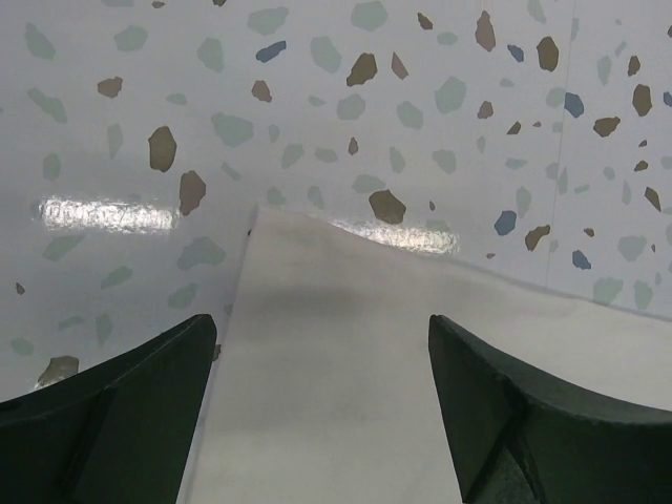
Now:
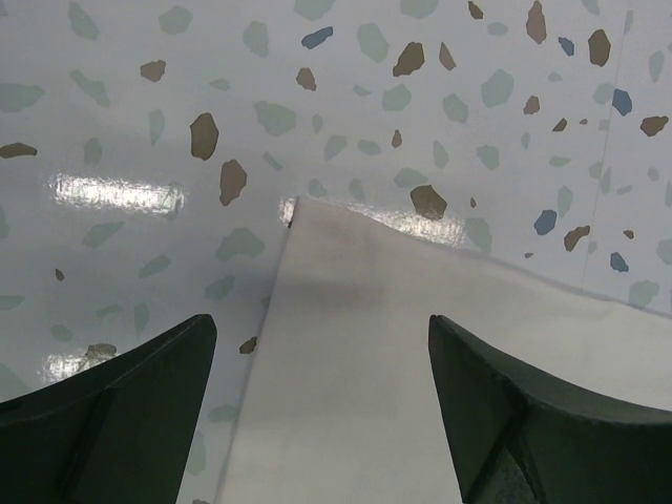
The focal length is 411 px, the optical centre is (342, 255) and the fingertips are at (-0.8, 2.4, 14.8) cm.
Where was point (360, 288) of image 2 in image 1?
[324, 292]
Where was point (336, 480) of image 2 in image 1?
[308, 488]
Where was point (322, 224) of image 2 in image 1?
[282, 231]
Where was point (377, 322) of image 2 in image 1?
[343, 327]
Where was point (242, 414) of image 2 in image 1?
[207, 423]
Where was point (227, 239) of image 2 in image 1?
[188, 249]
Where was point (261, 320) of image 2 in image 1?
[225, 328]
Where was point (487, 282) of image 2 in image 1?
[451, 284]
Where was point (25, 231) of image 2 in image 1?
out of view
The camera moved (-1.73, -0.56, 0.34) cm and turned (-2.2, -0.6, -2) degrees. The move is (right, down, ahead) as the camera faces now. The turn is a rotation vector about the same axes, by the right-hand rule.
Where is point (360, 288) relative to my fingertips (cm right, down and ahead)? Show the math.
Match in image 1: (324, 292)
Lens distortion: small
Corrected for the turn = (324, 292) rotated by (2.2, 0.6, 2) degrees = (327, 276)
Disparity in x = 327 - 360 = -33 px
Pixels from centre = 327 - 342 = -15 px
Depth = (focal length · move right - pixels from centre · move ahead) / disparity = (411 · (-1.73) - (-15) · 0.34) / (-33) = (-711.03 - (-5.1)) / (-33) = -705.93 / (-33) = 21.4 cm
Right of the camera = (x - centre x) · depth / focal length = (360 - 342) · 21.4 / 411 = 0.9 cm
Down from the camera = (y - centre y) · depth / focal length = (288 - 255) · 21.4 / 411 = 1.7 cm
From the fingertips = (right, down, depth) - fingertips = (0.9, 1.7, 21.4) - (-0.8, 2.4, 14.8) = (1.7, -0.7, 6.6) cm
If I closed now, would that point be between the fingertips? no
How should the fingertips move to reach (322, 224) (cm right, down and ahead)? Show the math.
Match in image 1: (282, 231)
Lens distortion: small
Corrected for the turn = (282, 231) rotated by (2.2, 0.6, 2) degrees = (287, 213)
Disparity in x = 287 - 322 = -35 px
Pixels from centre = 287 - 342 = -55 px
Depth = (focal length · move right - pixels from centre · move ahead) / disparity = (411 · (-1.73) - (-55) · 0.34) / (-35) = (-711.03 - (-18.7)) / (-35) = -692.33 / (-35) = 19.8 cm
Right of the camera = (x - centre x) · depth / focal length = (322 - 342) · 19.8 / 411 = -1.0 cm
Down from the camera = (y - centre y) · depth / focal length = (224 - 255) · 19.8 / 411 = -1.5 cm
From the fingertips = (right, down, depth) - fingertips = (-1.0, -1.5, 19.8) - (-0.8, 2.4, 14.8) = (-0.2, -3.9, 5.0) cm
If I closed now, would that point be between the fingertips? no
